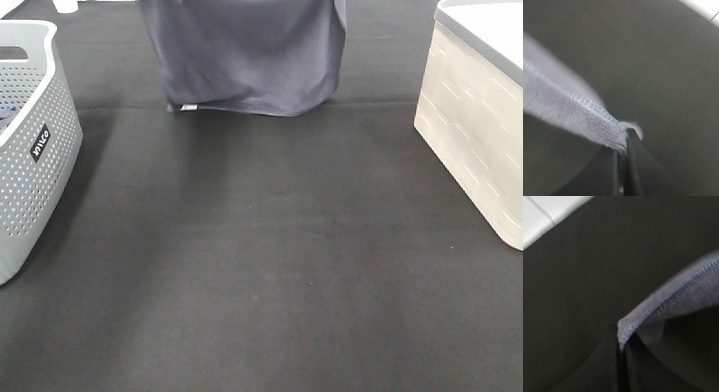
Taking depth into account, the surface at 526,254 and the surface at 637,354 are 59.4 cm apart.
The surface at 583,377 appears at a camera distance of 6.8 cm.
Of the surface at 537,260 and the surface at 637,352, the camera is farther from the surface at 537,260.
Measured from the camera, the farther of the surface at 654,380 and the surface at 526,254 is the surface at 526,254.
